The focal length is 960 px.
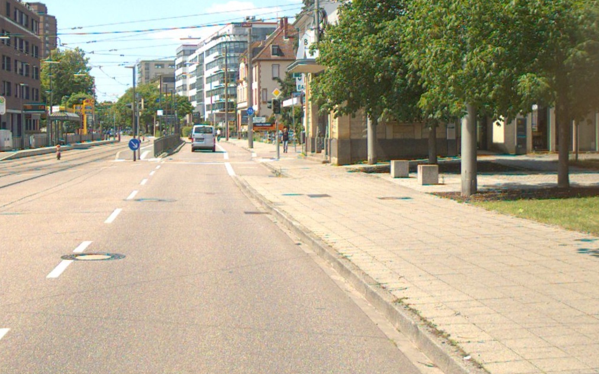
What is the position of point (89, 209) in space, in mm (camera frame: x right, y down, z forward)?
(-4268, 452, 19237)

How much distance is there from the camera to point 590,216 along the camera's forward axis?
1511cm

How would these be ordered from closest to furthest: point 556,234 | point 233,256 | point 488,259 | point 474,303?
point 474,303 < point 488,259 < point 233,256 < point 556,234

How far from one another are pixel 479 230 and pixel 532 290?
5091mm

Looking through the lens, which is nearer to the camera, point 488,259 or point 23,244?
point 488,259

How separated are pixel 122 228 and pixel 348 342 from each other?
8670mm

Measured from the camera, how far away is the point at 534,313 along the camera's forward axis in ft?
24.8

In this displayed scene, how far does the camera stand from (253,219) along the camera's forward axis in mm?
17859

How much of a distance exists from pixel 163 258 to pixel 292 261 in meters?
1.58

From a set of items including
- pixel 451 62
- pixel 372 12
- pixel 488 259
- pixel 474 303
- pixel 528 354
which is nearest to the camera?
pixel 528 354

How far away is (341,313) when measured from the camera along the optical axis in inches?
334

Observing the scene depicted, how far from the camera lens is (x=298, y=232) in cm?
1540

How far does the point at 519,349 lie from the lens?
252 inches

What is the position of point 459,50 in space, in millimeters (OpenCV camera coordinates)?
(3443, -2812, 20863)

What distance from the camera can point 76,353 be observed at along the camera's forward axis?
6.62 m

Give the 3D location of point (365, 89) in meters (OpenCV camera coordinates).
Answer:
(2.24, -3.18, 32.81)

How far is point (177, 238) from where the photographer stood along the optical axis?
14.1 metres

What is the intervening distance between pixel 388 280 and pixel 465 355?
313 centimetres

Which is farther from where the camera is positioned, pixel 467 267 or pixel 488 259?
pixel 488 259

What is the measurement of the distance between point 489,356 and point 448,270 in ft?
11.7

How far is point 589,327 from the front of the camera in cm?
703

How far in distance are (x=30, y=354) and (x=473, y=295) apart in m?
3.87

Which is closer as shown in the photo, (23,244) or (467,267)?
(467,267)
